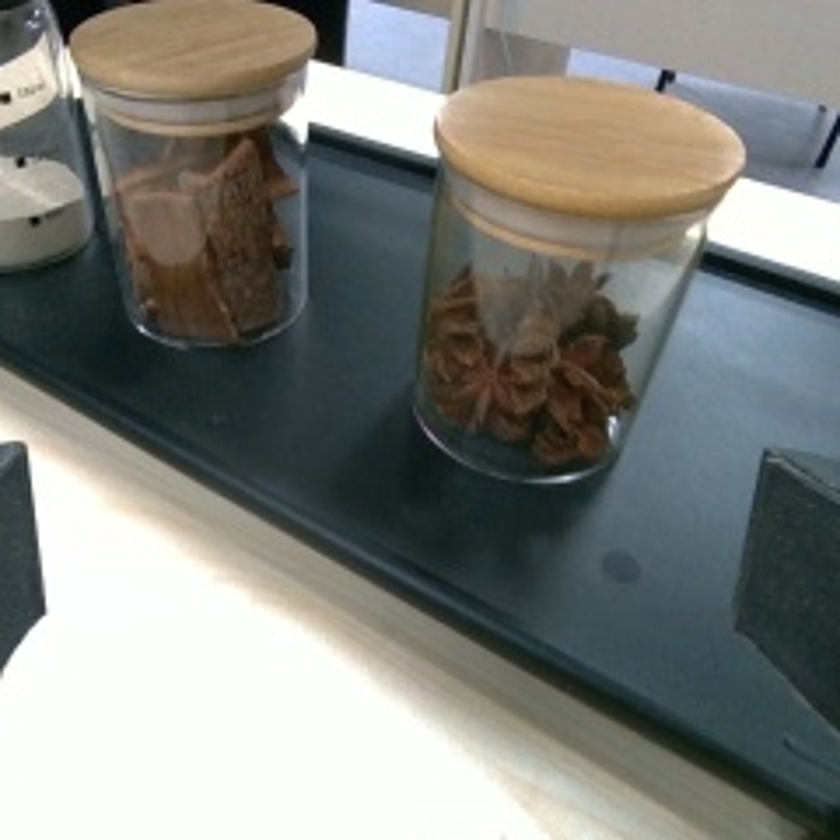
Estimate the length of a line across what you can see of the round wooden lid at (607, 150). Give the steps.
Physical size ≈ 6.4 cm
Endpoints: (435, 126), (740, 170)
Size in pixels = √((740 - 435)² + (170 - 126)²) = 308 px
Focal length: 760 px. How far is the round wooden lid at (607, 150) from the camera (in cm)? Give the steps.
Depth = focal length · physical size / size in pixels = 760 · 6.4 / 308 = 15.8 cm
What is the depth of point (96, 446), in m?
0.230
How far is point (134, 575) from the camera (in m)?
0.196
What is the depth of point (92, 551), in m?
0.201
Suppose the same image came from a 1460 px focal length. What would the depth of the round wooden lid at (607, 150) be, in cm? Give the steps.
Depth = focal length · physical size / size in pixels = 1460 · 6.4 / 308 = 30.3 cm
